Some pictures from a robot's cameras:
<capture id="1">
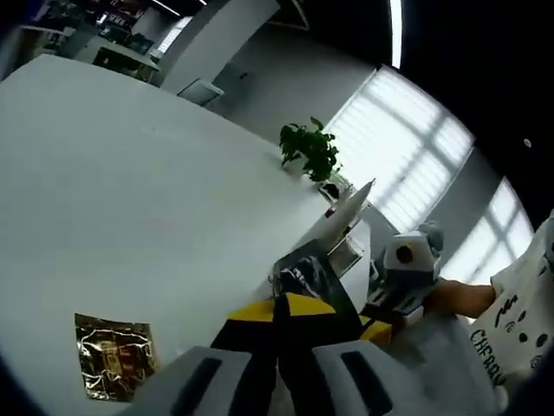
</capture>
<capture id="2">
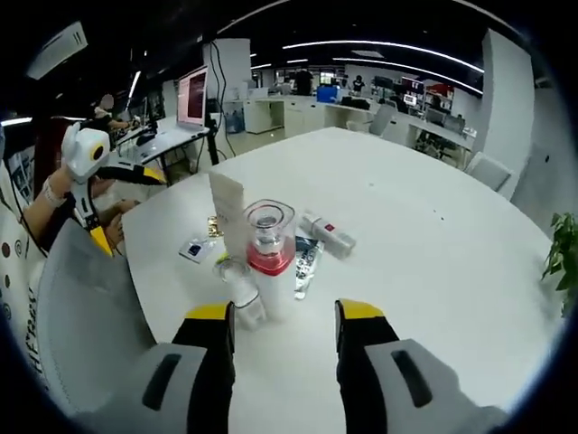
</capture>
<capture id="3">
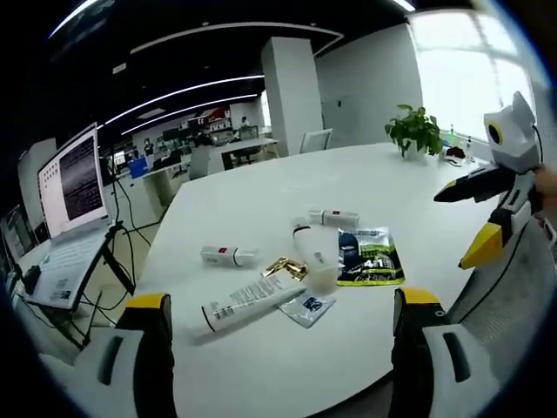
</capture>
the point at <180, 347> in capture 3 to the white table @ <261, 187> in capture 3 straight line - 24.4 inches
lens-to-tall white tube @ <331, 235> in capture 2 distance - 12.5 inches
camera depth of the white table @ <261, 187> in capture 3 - 28.5 inches
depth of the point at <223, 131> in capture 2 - 81.1 inches
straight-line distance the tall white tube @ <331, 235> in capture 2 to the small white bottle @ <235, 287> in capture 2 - 8.1 inches
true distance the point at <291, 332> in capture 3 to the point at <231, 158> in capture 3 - 135.6 inches
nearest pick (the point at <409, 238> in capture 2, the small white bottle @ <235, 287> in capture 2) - the small white bottle @ <235, 287> in capture 2
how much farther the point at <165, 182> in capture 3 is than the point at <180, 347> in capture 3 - 89.6 inches
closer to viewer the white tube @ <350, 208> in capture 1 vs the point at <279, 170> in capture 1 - the white tube @ <350, 208> in capture 1
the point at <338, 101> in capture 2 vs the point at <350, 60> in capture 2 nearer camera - the point at <338, 101> in capture 2
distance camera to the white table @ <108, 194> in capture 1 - 6.9 inches
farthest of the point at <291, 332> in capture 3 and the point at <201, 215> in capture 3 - the point at <201, 215> in capture 3
